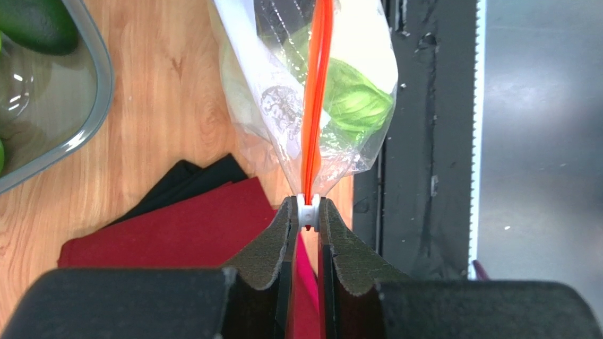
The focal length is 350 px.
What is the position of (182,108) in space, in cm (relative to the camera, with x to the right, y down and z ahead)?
(-13.0, -6.7, 38.0)

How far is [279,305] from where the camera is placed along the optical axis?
0.07m

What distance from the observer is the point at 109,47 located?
366mm

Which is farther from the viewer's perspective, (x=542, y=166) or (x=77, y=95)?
(x=542, y=166)

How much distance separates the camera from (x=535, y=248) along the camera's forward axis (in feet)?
1.48

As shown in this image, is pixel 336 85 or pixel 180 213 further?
pixel 180 213

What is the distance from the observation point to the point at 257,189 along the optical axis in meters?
0.38

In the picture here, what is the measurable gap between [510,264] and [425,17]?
13.38 inches

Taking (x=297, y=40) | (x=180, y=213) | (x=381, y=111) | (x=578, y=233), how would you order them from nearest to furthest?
(x=297, y=40)
(x=381, y=111)
(x=180, y=213)
(x=578, y=233)

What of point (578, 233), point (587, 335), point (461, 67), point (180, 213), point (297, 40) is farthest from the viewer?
point (578, 233)

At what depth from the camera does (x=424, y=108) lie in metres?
0.42

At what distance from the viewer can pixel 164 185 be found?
0.37 metres

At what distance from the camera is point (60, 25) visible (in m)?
0.31

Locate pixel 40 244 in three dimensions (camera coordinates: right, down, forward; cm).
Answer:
(-27.2, 7.8, 36.4)

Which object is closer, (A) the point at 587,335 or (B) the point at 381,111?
(A) the point at 587,335

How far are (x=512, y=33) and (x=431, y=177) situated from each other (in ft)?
0.72

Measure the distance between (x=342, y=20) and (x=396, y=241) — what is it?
31.3 centimetres

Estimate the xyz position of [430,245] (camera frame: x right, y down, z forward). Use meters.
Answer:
(0.162, 0.095, 0.427)

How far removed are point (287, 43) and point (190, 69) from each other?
0.26 metres

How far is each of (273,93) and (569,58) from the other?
1.606 feet

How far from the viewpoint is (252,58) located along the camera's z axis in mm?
158

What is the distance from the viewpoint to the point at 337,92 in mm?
174

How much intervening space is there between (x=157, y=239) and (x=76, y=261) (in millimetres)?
76
